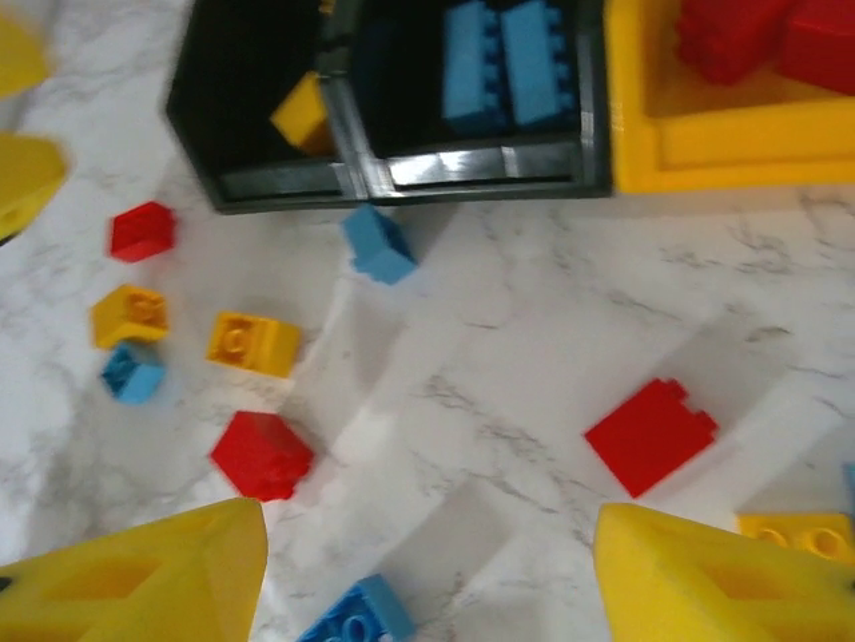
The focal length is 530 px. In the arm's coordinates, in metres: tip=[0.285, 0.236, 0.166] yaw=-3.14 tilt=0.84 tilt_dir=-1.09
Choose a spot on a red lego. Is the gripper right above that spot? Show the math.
Red lego: at (651, 435)
Going straight down, the gripper lands at: (594, 504)
Gap right in the picture ≈ 0.026 m
Gap up in the picture ≈ 0.027 m
Picture right, in the arm's axes = (cos(yaw), sin(yaw)) = (cos(-3.14), sin(-3.14)) = (-1.000, -0.002)
Picture up, in the arm's axes = (-sin(yaw), cos(yaw)) = (0.002, -1.000)
Move = gap right × picture right + gap up × picture up = 0.026 × (-1.000, -0.002) + 0.027 × (0.002, -1.000) = (-0.026, -0.027) m
Goal = tip + move = (0.285, 0.236) + (-0.026, -0.027) = (0.259, 0.209) m
Length of the move = √((-0.026)² + (-0.027)²) = 0.037 m
Lined up (within 0.02 m)? 0.037 ≥ 0.02, so no
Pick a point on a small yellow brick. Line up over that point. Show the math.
Small yellow brick: at (823, 534)
Going straight down, the gripper lands at: (594, 504)
Gap right in the picture ≈ 0.075 m
Gap up in the picture ≈ -0.007 m
Picture right, in the arm's axes = (cos(yaw), sin(yaw)) = (cos(-3.14), sin(-3.14)) = (-1.000, -0.002)
Picture up, in the arm's axes = (-sin(yaw), cos(yaw)) = (0.002, -1.000)
Move = gap right × picture right + gap up × picture up = 0.075 × (-1.000, -0.002) + (-0.007) × (0.002, -1.000) = (-0.075, 0.007) m
Goal = tip + move = (0.285, 0.236) + (-0.075, 0.007) = (0.210, 0.243) m
Length of the move = √((-0.075)² + 0.007²) = 0.075 m
Already lined up (within 0.02 m)? 0.075 ≥ 0.02, so no
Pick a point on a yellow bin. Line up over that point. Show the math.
Yellow bin: at (687, 133)
Going straight down, the gripper lands at: (594, 504)
Gap right in the picture ≈ 0.054 m
Gap up in the picture ≈ 0.131 m
Picture right, in the arm's axes = (cos(yaw), sin(yaw)) = (cos(-3.14), sin(-3.14)) = (-1.000, -0.002)
Picture up, in the arm's axes = (-sin(yaw), cos(yaw)) = (0.002, -1.000)
Move = gap right × picture right + gap up × picture up = 0.054 × (-1.000, -0.002) + 0.131 × (0.002, -1.000) = (-0.054, -0.131) m
Goal = tip + move = (0.285, 0.236) + (-0.054, -0.131) = (0.231, 0.105) m
Length of the move = √((-0.054)² + (-0.131)²) = 0.142 m
Already lined up (within 0.02 m)? 0.142 ≥ 0.02, so no
